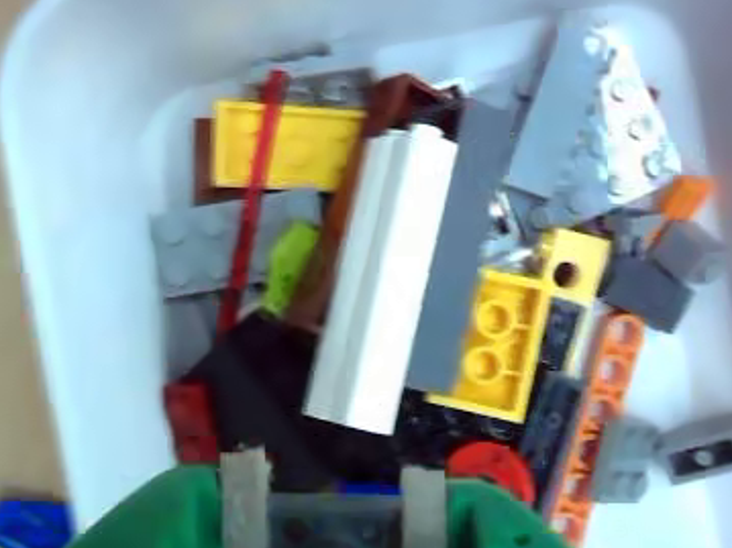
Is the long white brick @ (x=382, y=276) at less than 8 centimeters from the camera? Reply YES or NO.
NO
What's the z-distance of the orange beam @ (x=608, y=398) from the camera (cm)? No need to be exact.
It's roughly 23 centimeters from the lens.
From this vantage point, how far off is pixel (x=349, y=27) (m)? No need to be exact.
It's roughly 0.21 meters from the lens.
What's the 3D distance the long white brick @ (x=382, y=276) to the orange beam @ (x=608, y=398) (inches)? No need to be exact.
The distance is about 3 inches.
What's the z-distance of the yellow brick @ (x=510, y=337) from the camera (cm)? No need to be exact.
21 centimeters or so.
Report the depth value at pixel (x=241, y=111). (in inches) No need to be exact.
The camera is 8 inches from pixel (x=241, y=111).
